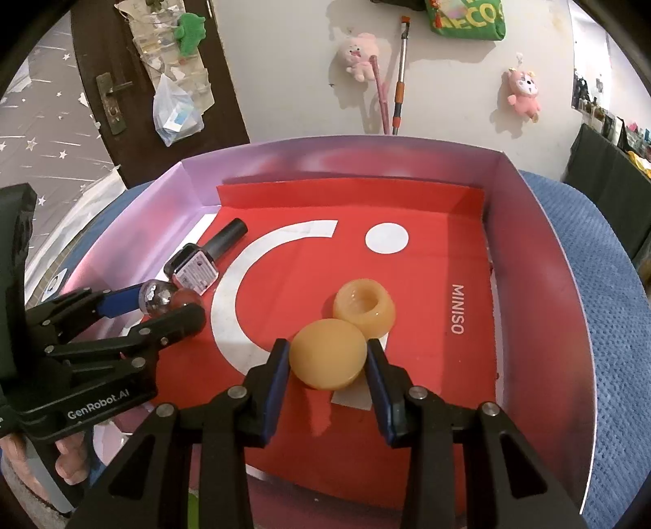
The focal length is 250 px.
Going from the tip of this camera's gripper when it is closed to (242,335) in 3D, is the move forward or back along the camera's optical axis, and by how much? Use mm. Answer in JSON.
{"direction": "forward", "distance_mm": 23}

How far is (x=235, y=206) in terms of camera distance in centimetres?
24.7

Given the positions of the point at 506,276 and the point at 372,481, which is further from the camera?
the point at 506,276

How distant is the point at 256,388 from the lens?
80 mm

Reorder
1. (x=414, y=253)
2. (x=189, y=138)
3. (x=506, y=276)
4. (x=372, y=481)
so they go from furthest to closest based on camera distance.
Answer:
1. (x=189, y=138)
2. (x=414, y=253)
3. (x=506, y=276)
4. (x=372, y=481)

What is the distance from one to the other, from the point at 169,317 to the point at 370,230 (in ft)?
0.51

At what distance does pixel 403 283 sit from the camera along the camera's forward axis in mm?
156

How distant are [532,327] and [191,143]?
1.21 meters

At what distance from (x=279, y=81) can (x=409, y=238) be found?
4.189ft

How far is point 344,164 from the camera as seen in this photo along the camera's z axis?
186 millimetres

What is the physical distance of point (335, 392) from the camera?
0.12 m

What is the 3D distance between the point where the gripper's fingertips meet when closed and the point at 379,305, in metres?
0.04

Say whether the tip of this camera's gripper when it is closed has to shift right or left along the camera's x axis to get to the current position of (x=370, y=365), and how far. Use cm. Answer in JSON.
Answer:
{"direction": "right", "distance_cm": 1.8}

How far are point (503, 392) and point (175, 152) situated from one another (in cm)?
115.9

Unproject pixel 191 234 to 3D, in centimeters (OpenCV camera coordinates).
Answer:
(-14.7, -5.2, 24.1)

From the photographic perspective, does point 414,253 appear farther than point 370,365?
Yes

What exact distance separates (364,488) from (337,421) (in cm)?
3.8

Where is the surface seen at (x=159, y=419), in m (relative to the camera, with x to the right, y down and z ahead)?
(-0.051, 0.042, 0.056)

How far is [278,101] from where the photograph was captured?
1.04 m

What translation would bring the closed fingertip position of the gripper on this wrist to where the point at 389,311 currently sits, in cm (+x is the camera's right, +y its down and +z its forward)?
(3.3, -2.1, 0.3)

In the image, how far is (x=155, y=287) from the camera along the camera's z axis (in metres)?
0.15

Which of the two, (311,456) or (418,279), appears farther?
(418,279)

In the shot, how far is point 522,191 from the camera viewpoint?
0.346 feet

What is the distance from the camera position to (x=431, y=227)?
0.18m

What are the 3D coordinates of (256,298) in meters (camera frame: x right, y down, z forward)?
(-0.049, 0.011, 0.170)

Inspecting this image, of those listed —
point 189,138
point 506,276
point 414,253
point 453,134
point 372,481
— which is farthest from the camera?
point 453,134

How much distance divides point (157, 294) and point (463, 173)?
244 mm
